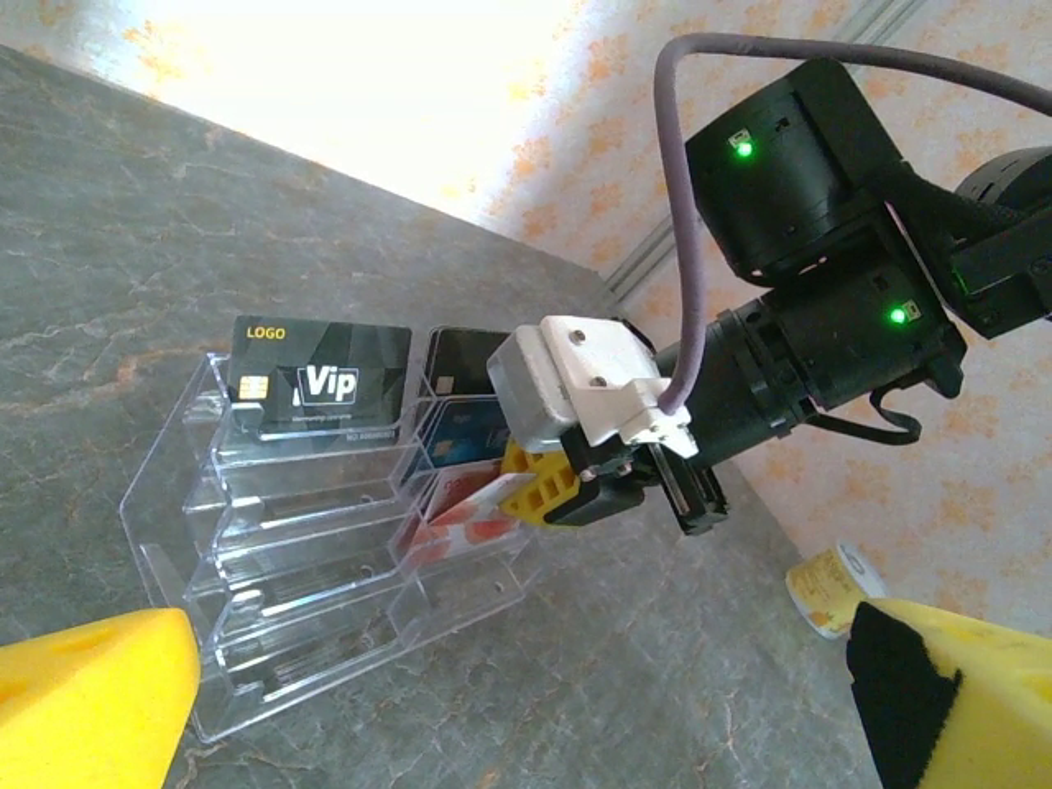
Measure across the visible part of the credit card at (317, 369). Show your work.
Actual size ~ 4.5 cm
Endpoints: (313, 433), (321, 320)
Size in the image = sqrt((321 - 313)**2 + (433 - 320)**2) = 113 px
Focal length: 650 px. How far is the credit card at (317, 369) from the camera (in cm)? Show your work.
Distance = focal length * actual size / size in the image = 650 * 4.5 / 113 = 25.9 cm
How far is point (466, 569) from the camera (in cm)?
37.1
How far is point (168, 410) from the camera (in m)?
0.32
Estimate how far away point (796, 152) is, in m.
0.24
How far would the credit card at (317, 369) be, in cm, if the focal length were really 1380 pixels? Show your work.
Distance = focal length * actual size / size in the image = 1380 * 4.5 / 113 = 55.0 cm
